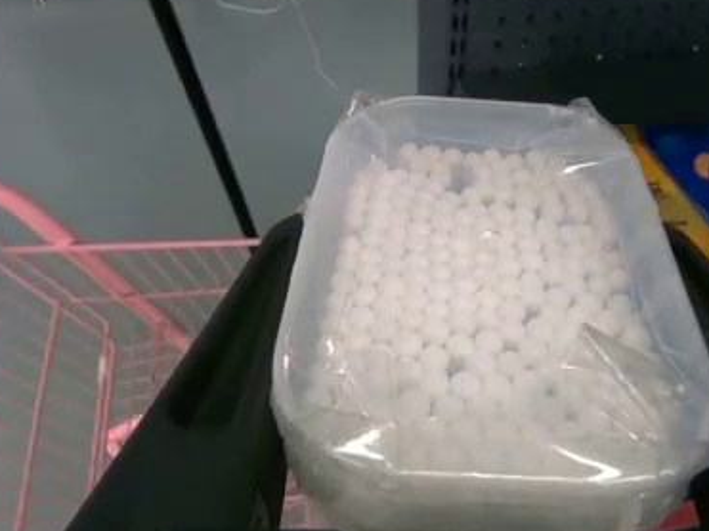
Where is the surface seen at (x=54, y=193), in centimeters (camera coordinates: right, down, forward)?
(-80.0, -19.4, 180.6)

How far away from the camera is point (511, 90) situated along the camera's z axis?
21.46 inches

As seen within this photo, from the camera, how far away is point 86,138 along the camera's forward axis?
192.0 centimetres

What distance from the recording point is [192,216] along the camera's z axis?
174.0 centimetres

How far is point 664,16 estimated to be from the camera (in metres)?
0.53

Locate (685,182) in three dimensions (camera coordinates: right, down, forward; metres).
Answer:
(0.219, -0.055, 0.394)

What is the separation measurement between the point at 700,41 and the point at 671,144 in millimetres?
212

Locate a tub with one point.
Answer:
[476,409]

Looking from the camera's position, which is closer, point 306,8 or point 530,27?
point 530,27

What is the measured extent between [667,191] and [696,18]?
25.0 centimetres

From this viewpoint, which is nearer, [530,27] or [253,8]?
[530,27]

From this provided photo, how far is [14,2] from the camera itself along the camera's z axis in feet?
7.49

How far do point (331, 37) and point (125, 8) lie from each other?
724 millimetres

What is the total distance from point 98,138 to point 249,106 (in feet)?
1.44

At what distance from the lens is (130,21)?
220.7 cm

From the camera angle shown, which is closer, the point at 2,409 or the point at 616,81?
the point at 616,81

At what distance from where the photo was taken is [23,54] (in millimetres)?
2138

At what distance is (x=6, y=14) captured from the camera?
7.385 ft
